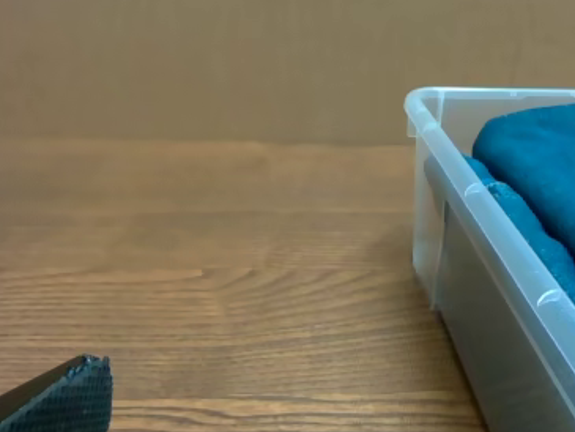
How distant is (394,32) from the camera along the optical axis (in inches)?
21.92

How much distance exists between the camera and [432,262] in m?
0.354

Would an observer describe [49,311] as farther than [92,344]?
Yes

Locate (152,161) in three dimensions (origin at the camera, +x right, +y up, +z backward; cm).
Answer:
(-14.3, 5.9, -57.5)

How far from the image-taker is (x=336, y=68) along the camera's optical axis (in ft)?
1.903

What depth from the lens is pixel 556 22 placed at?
541 millimetres

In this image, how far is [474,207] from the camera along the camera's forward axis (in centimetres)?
23.4

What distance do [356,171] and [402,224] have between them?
114 mm

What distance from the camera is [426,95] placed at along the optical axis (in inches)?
13.87

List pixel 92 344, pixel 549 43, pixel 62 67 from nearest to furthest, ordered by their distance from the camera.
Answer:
1. pixel 92 344
2. pixel 549 43
3. pixel 62 67

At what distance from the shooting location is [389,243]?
43.2 cm

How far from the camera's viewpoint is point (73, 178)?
0.542 m

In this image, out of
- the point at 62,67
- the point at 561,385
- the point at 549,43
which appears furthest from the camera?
the point at 62,67

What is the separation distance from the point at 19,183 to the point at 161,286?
9.20 inches

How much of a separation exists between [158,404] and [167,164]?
1.047 feet

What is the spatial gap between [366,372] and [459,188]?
0.132 meters

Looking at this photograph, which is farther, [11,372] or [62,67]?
[62,67]

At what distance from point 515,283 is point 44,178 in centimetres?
48.5

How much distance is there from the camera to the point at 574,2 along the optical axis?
53.0 centimetres

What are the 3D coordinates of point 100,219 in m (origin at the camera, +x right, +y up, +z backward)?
(-0.161, -0.003, -0.472)

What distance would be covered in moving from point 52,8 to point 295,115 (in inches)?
10.92

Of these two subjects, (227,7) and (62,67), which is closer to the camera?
(227,7)

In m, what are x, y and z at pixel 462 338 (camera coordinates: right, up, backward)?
(0.108, -0.075, -0.305)
